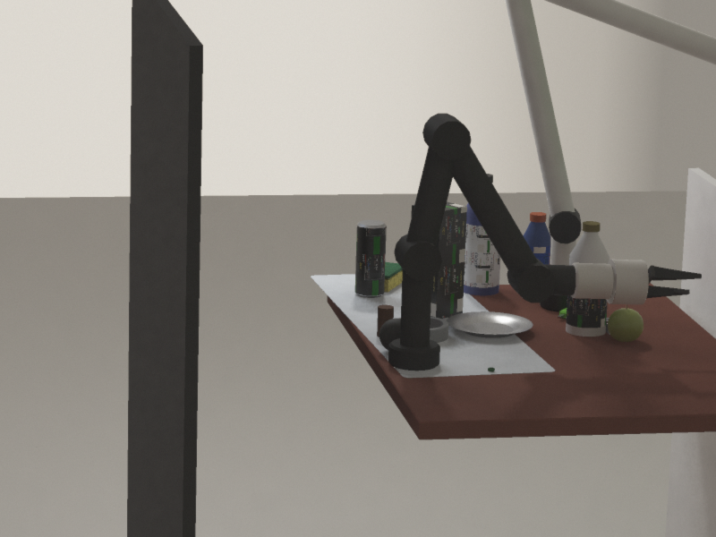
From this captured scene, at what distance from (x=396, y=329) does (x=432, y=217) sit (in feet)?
0.73

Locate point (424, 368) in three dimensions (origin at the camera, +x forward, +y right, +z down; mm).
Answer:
(4192, 109, 163)

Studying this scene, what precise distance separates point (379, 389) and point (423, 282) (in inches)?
102.59

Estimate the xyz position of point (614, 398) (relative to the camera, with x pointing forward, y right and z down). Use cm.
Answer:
(407.6, 40.6, 20.6)

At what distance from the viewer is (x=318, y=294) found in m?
7.70

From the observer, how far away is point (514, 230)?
4.20m

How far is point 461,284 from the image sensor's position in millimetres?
4533

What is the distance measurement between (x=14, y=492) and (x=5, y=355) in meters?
1.13

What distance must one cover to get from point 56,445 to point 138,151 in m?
1.91

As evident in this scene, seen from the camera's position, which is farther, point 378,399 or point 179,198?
point 378,399

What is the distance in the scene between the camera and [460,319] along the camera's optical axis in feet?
14.68

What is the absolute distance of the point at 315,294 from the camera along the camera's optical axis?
770.0 cm

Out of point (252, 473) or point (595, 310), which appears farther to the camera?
point (252, 473)

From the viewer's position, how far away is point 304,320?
24.309ft

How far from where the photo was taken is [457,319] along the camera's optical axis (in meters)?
4.47

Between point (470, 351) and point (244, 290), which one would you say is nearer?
point (470, 351)

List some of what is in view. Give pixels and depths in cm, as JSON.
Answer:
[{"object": "can", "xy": [370, 259], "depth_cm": 461.8}]

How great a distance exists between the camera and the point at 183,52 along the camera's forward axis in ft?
12.39
